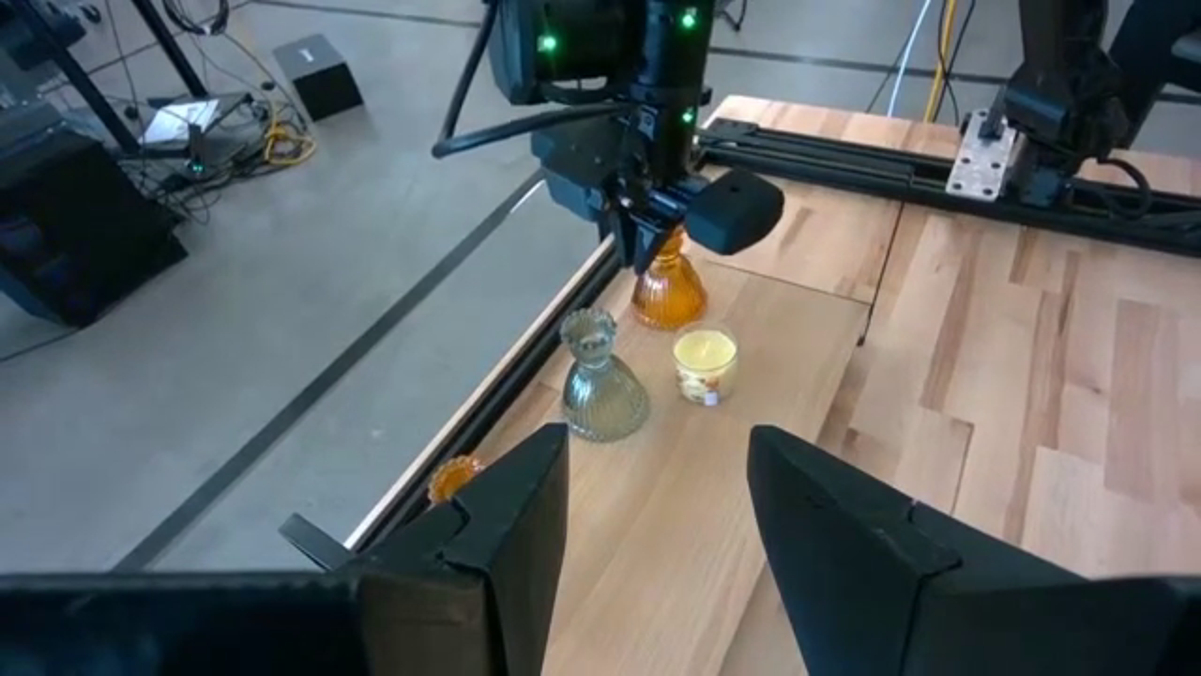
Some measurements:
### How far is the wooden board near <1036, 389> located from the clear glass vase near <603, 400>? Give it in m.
The wooden board near <1036, 389> and the clear glass vase near <603, 400> are 0.360 metres apart.

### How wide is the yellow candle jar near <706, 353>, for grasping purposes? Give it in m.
The yellow candle jar near <706, 353> measures 0.044 metres across.

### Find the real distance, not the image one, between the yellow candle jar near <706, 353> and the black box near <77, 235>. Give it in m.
Measured point to point, the yellow candle jar near <706, 353> and the black box near <77, 235> are 2.431 metres apart.

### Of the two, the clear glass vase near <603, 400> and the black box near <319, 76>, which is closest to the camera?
In the comparison between the clear glass vase near <603, 400> and the black box near <319, 76>, the closer to the camera is the clear glass vase.

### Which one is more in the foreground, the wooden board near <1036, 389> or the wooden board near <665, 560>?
In the depth comparison of the wooden board near <1036, 389> and the wooden board near <665, 560>, the closer one is the wooden board near <665, 560>.

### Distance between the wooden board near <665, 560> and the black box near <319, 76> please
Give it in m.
The distance from the wooden board near <665, 560> to the black box near <319, 76> is 3.178 metres.

